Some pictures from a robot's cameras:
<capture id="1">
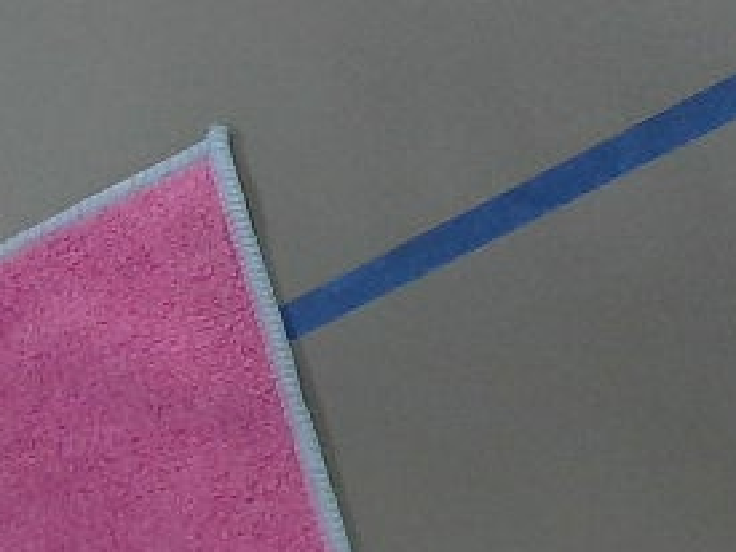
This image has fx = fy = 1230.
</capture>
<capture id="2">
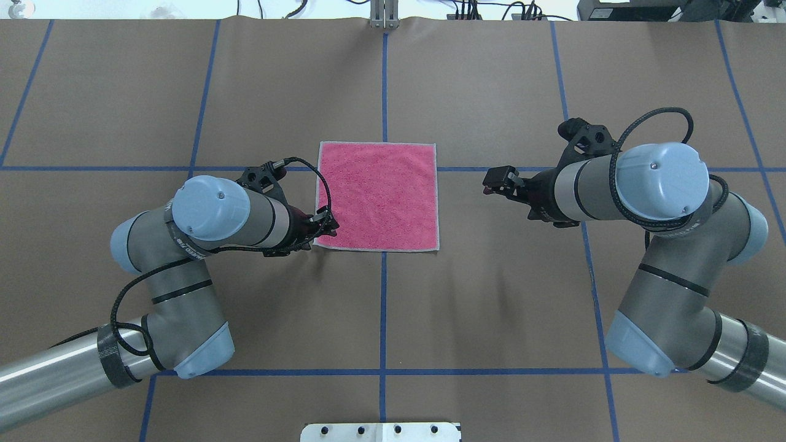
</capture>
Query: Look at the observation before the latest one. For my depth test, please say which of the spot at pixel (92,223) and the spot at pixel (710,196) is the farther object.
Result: That would be the spot at pixel (92,223).
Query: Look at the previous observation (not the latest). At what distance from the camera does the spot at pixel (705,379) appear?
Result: Close to 281 millimeters.
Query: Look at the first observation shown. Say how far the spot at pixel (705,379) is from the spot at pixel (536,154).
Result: 71 millimeters or so.
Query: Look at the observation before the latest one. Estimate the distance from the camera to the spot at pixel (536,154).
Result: I'd estimate 308 millimeters.
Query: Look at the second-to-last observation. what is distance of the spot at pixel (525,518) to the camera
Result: Roughly 300 millimeters from the viewpoint.
